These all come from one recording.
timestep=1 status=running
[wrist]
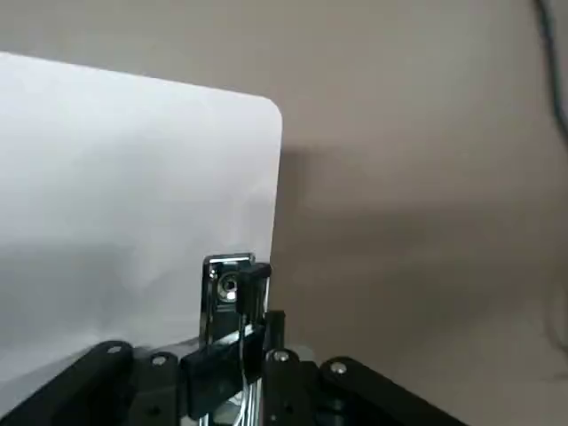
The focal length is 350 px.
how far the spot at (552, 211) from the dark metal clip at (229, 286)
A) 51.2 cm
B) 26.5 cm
B)
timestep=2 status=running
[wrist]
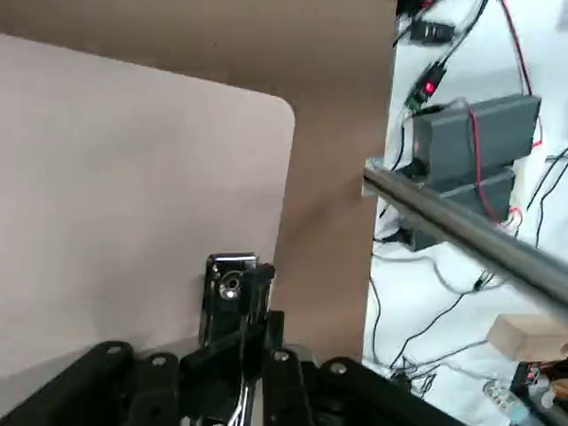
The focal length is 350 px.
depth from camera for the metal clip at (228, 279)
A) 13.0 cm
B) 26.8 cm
A)
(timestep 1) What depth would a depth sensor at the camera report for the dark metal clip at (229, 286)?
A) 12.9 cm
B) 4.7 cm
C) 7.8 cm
A)
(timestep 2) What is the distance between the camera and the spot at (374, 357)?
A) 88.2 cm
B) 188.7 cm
A)
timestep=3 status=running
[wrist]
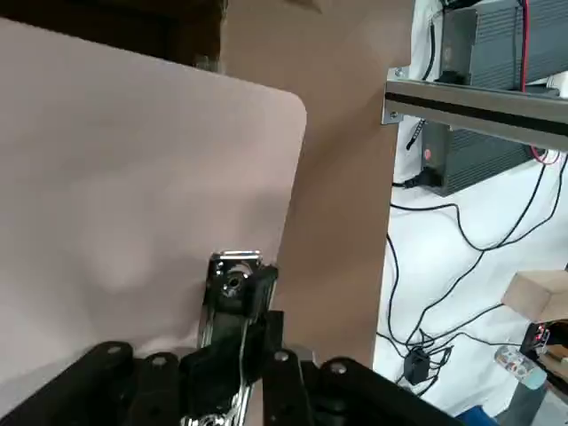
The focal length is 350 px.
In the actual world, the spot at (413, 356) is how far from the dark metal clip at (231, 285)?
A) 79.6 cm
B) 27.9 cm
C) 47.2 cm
A)
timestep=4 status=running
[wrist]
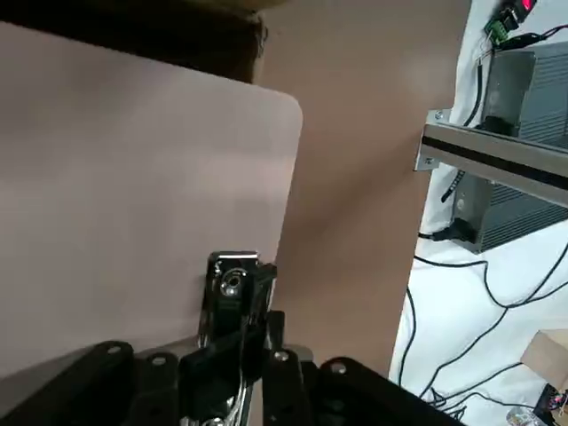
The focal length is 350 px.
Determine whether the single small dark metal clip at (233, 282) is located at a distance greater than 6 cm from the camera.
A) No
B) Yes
B)
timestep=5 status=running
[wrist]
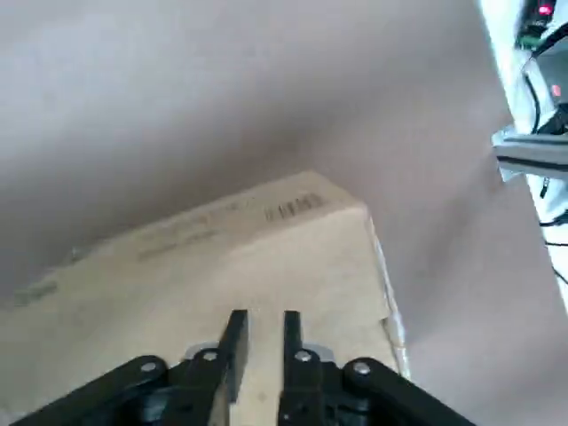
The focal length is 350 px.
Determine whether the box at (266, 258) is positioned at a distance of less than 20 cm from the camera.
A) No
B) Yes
A)
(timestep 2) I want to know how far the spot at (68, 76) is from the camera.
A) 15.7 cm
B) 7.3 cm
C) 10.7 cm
C)
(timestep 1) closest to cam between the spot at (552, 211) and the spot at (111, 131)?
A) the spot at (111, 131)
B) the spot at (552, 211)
A)
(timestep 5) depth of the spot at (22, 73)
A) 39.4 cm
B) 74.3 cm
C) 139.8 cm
A)
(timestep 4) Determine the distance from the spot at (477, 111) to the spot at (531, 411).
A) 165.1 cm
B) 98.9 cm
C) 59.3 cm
B)
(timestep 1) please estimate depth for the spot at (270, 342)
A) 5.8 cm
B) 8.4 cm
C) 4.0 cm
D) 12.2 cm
D)
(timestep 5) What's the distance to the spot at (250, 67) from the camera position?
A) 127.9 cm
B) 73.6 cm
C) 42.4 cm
C)
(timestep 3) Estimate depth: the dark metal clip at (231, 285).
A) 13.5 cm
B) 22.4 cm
A)
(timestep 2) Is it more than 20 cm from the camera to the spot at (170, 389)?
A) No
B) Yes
A)
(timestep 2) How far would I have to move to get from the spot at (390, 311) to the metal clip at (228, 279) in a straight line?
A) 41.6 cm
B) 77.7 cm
B)
